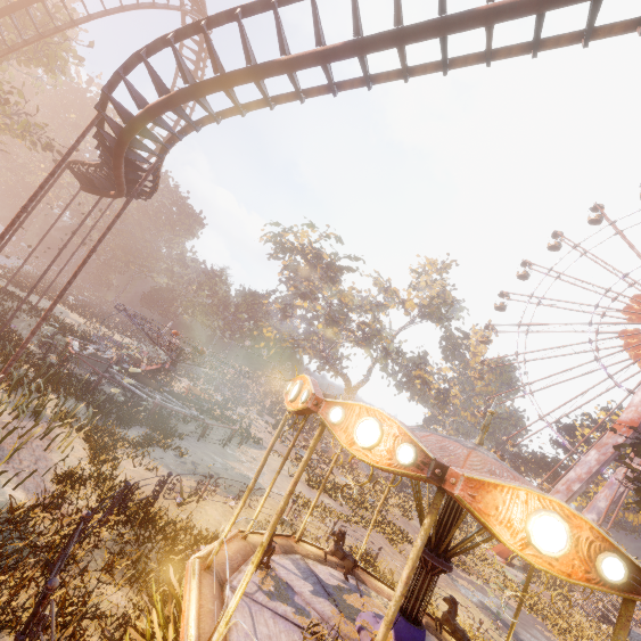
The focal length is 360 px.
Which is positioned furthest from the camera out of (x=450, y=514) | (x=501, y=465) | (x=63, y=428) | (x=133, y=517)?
(x=63, y=428)

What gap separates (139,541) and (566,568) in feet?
30.4

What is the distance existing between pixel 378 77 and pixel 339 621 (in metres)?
12.0

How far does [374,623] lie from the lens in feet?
23.4

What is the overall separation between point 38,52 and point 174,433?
27.1m

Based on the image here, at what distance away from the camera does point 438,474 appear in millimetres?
4044

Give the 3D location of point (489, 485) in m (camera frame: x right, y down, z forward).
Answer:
(1.75, 1.71, 3.87)

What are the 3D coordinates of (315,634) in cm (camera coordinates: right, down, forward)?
(-8, 553, 667)

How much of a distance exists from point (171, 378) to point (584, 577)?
32.5 m

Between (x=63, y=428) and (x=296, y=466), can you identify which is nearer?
(x=63, y=428)

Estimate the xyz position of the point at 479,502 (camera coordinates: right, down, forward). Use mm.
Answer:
(1642, 1867, 3845)

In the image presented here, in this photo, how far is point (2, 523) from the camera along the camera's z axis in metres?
7.01

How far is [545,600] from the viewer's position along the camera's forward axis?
27382 mm

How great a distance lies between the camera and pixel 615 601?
93.3 ft

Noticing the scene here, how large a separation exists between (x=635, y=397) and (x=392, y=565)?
3040cm

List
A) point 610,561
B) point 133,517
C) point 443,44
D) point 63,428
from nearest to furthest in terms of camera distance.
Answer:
1. point 610,561
2. point 443,44
3. point 133,517
4. point 63,428

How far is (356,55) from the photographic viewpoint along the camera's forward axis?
7.97 metres

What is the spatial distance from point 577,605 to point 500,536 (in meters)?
38.2

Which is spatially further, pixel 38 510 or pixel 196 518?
pixel 196 518

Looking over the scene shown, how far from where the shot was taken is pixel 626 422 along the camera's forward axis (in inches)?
1281

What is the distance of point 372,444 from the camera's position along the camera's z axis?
4523mm

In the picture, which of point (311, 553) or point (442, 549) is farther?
point (311, 553)

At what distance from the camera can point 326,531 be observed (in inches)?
596
